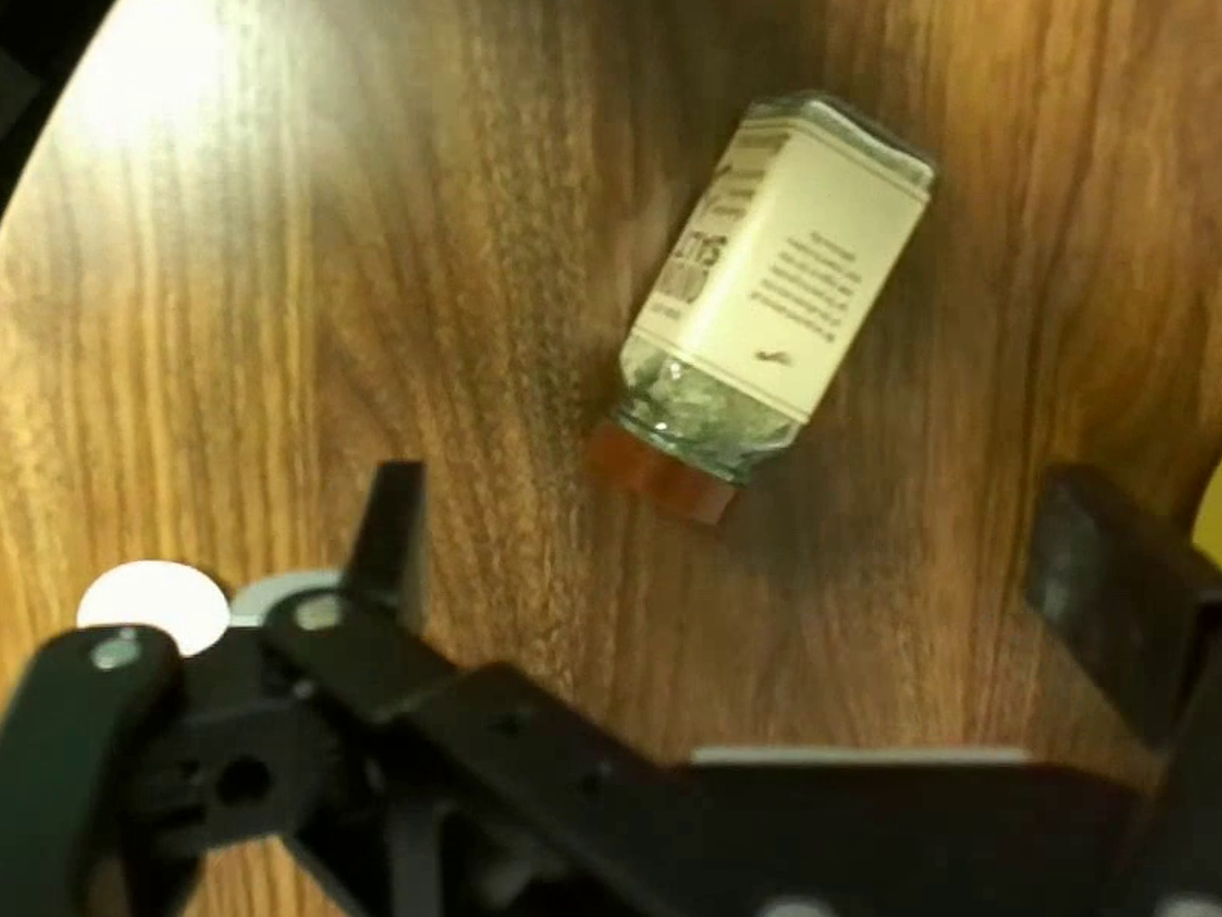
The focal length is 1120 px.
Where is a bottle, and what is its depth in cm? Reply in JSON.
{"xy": [816, 193], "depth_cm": 27.0}
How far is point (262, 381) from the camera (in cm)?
29.7
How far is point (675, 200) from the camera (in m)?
0.309
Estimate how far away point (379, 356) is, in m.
0.301
